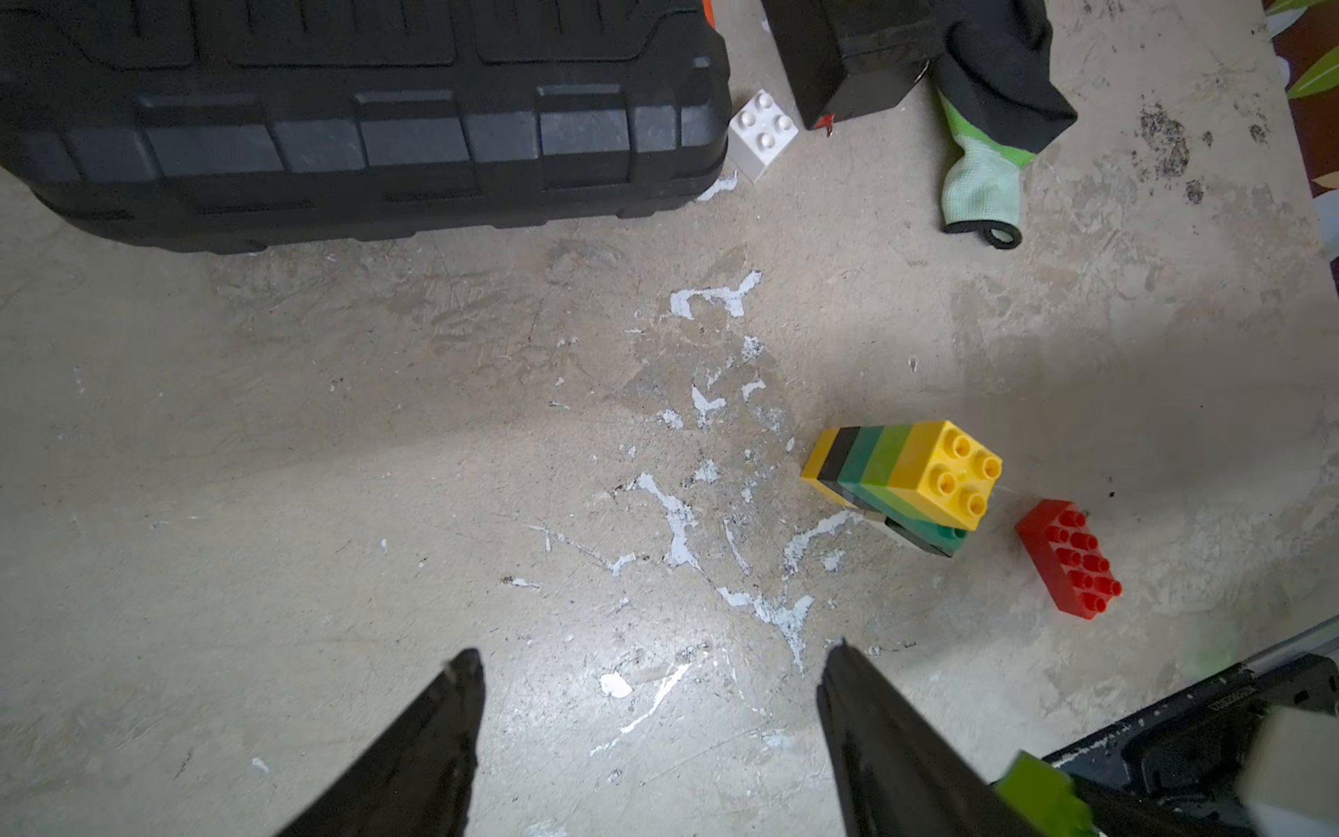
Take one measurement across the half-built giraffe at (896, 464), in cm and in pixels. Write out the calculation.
Real size ≈ 8.5 cm
Opposite edges: (833, 429), (985, 513)
Apparent size = sqrt((985 - 833)^2 + (513 - 429)^2) = 174 px
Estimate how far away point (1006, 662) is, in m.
0.30
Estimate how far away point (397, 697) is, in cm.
22.9
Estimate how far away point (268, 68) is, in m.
0.17
